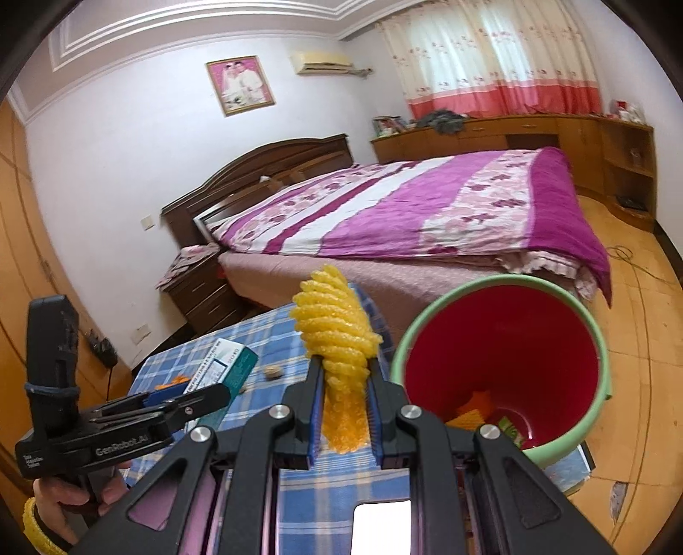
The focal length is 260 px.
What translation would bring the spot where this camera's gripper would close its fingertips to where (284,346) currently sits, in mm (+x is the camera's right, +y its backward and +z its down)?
(-94, -275, 43)

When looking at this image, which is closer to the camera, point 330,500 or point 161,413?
point 161,413

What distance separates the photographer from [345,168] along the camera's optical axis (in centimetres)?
259.4

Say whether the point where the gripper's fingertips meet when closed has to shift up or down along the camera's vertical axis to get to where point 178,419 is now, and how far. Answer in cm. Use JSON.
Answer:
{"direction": "down", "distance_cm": 3.9}

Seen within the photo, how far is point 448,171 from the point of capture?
1.27 meters

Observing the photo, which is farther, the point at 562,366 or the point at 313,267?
the point at 313,267

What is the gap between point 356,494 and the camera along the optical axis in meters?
0.18

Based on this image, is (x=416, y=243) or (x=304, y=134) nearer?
(x=416, y=243)

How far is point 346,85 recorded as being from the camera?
8.285 feet

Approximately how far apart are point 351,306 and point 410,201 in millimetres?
1046

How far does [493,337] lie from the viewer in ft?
1.10

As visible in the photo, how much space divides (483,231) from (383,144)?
2.97m

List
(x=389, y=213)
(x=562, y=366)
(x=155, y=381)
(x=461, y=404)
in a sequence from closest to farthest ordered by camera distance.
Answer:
(x=562, y=366) → (x=461, y=404) → (x=155, y=381) → (x=389, y=213)

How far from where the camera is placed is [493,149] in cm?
203.9

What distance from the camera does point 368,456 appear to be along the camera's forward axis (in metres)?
0.21

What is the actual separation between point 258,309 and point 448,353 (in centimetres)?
157.5

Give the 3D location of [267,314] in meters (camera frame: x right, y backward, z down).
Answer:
(-0.150, -0.513, 0.035)

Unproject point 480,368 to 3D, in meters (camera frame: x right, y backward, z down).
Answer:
(0.226, -0.376, 0.118)

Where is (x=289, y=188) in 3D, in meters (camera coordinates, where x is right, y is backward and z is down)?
(-0.451, -2.062, -0.920)

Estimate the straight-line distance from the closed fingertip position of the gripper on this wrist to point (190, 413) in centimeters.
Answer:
10.9

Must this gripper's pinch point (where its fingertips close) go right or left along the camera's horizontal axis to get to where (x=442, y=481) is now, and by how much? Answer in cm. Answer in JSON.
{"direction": "right", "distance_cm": 2.4}

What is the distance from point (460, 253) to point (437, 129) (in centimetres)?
253.1

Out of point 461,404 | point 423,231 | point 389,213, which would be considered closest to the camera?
point 461,404

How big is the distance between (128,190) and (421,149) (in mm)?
2947

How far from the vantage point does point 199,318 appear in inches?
61.52

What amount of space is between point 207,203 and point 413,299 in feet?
5.97

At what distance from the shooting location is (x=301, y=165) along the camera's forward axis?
2.25m
